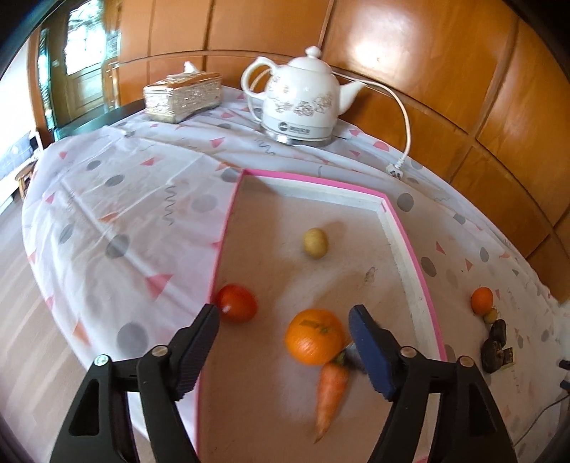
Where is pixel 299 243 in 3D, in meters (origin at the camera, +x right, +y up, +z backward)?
(0.015, 0.005, -0.217)

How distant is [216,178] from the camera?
267 mm

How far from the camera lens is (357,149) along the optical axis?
1.365ft

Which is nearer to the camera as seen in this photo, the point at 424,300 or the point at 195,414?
the point at 195,414

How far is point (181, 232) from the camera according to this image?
0.204 m

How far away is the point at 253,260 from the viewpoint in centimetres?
19.5

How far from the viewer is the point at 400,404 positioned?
0.149ft

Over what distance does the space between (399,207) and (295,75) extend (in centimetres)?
28.2

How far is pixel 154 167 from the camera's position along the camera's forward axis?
0.269 meters

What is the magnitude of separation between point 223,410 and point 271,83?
0.453 m

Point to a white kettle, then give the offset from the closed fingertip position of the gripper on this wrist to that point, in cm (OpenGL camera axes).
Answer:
(301, 107), offset (3.1, 27.3, -18.3)

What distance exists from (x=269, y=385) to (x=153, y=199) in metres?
0.234

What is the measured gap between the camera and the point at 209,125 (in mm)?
372

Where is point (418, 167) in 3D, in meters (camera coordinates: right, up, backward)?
(0.296, 0.178, -0.392)

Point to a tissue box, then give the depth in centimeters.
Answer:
(184, 95), 35.4 centimeters

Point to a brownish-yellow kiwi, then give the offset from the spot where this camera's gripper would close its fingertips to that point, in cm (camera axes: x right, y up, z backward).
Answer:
[315, 243], offset (2.9, 3.9, -6.5)

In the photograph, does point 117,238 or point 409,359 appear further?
point 117,238

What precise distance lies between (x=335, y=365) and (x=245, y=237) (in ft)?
0.459

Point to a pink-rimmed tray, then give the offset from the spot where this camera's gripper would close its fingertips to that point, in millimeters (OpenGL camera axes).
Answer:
(406,249), offset (133, 33, -79)

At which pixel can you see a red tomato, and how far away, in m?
(237,303), 0.143 m

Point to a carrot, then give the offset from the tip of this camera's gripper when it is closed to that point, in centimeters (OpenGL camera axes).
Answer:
(330,397), offset (3.1, -6.4, 1.2)

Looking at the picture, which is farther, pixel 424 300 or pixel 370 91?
pixel 370 91

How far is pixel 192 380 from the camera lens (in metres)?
0.068
